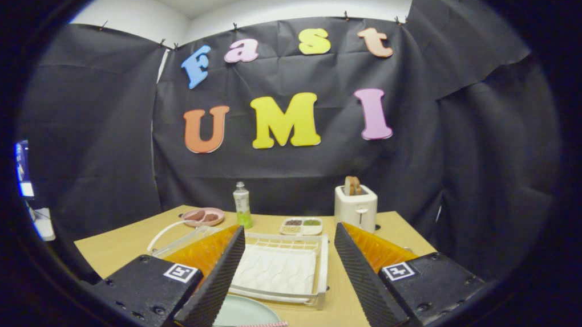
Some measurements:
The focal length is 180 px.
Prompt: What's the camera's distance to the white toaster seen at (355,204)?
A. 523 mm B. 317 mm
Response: A

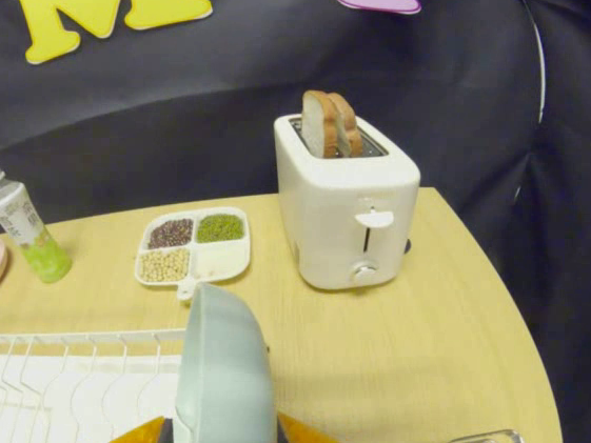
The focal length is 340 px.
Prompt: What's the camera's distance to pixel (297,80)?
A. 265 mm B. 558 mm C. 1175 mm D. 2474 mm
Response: B

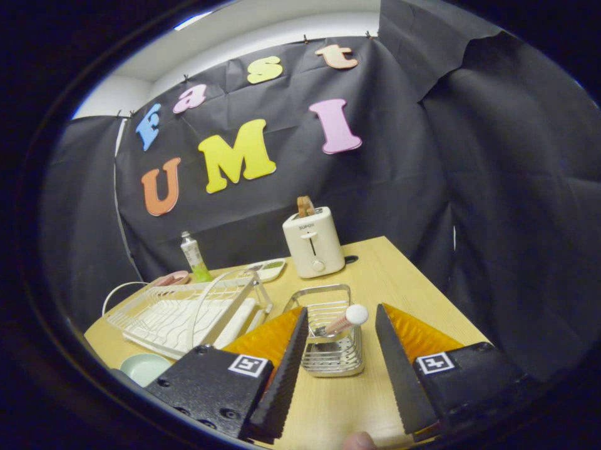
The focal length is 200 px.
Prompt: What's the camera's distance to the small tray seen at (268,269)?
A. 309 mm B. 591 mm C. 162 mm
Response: B

